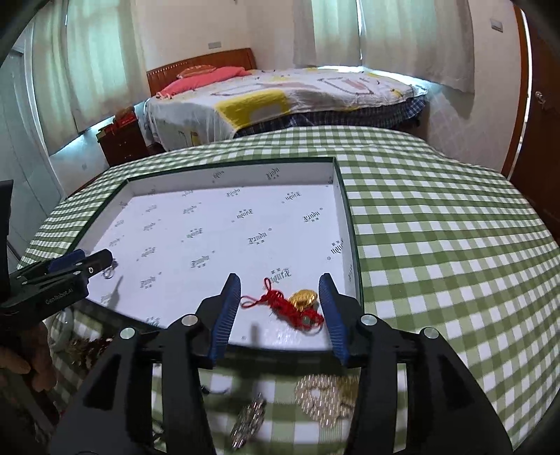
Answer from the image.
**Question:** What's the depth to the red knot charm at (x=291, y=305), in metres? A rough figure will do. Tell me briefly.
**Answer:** Roughly 0.14 m.

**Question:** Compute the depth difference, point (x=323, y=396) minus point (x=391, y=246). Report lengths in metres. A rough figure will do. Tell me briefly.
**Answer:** Around -0.09 m, I think.

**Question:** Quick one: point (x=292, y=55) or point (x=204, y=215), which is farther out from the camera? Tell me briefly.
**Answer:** Point (x=292, y=55) is farther.

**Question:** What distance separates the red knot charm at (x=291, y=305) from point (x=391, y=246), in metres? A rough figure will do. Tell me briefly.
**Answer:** It's about 0.11 m.

